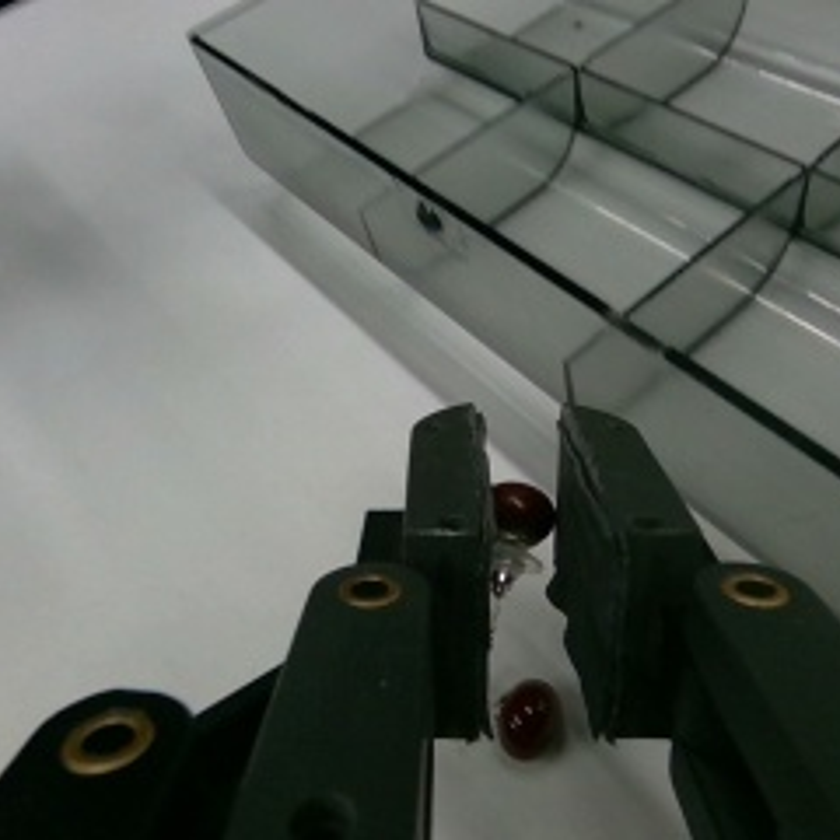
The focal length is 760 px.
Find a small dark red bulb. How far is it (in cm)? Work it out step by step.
Position in the image: (530, 712)
Edge pixels: (530, 680), (530, 757)
Apparent size = 757 - 680 = 77 px
True size ≈ 1.0 cm
Distance = focal length × true size / apparent size = 760 × 1.0 / 77 = 9.9 cm
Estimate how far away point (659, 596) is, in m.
0.071
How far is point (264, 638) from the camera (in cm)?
13.2
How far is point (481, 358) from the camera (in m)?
0.159
